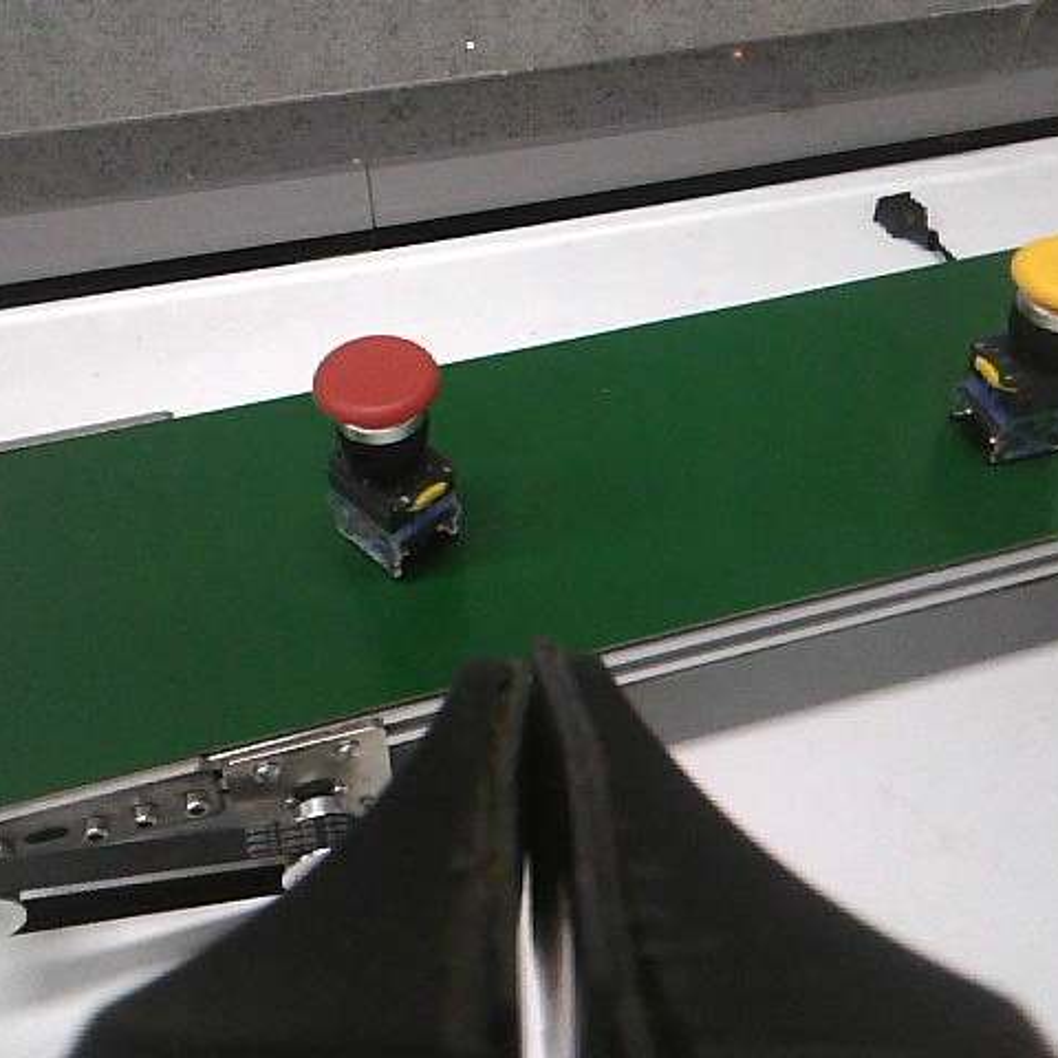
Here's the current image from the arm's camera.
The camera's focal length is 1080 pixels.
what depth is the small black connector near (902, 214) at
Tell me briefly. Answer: Close to 24.4 in.
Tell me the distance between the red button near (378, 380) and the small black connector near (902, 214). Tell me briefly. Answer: About 16.3 in.
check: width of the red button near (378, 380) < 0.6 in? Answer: no
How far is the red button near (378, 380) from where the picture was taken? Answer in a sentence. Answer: Its depth is about 12.5 in.
